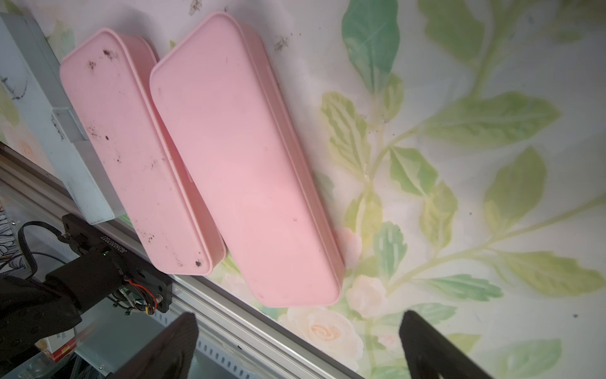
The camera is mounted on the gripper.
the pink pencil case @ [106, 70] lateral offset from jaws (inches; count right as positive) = -5.8
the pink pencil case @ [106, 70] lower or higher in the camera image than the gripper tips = higher
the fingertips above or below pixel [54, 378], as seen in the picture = above
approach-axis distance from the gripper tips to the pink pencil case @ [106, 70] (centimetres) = 12.0
